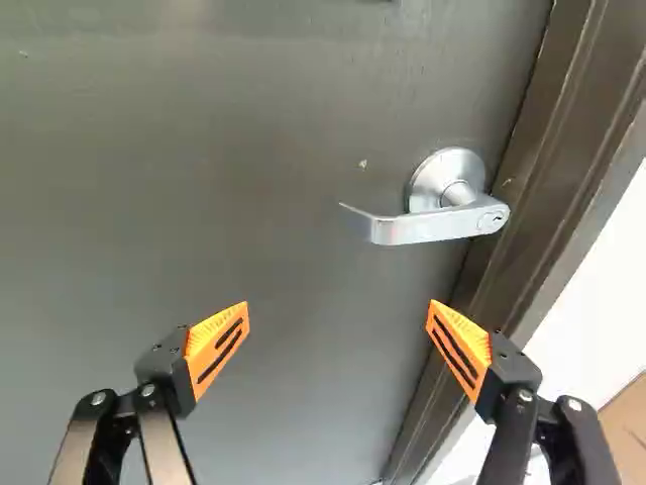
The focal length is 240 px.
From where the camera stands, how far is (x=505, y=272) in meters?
0.274

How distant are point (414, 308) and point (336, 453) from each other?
45.3 centimetres

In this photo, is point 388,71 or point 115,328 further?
point 115,328

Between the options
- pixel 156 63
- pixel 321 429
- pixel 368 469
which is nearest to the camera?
pixel 156 63

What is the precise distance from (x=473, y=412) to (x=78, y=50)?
605mm

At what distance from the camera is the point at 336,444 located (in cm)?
53.0

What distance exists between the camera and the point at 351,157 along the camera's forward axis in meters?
0.215

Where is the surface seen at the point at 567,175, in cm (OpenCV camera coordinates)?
(20.3, -6.6, 20.4)

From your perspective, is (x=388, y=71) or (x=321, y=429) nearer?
(x=388, y=71)

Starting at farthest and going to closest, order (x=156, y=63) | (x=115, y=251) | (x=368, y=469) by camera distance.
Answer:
(x=368, y=469) → (x=115, y=251) → (x=156, y=63)

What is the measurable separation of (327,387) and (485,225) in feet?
1.127

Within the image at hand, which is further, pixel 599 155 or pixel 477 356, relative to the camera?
pixel 599 155

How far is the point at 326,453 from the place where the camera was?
541mm

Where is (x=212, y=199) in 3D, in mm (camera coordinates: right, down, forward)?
(-101, -45, 203)

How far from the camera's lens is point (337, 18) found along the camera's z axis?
0.163m

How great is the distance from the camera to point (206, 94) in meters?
0.167

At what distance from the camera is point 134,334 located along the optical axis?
253 millimetres

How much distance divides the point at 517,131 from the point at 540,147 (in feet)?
0.093

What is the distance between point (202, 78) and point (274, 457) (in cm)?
62.9

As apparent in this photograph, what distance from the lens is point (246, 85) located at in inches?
6.70

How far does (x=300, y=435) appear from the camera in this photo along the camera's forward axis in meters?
0.466

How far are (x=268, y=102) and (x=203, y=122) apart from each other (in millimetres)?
50

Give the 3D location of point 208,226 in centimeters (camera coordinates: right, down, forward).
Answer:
(-11.0, -2.3, 21.4)
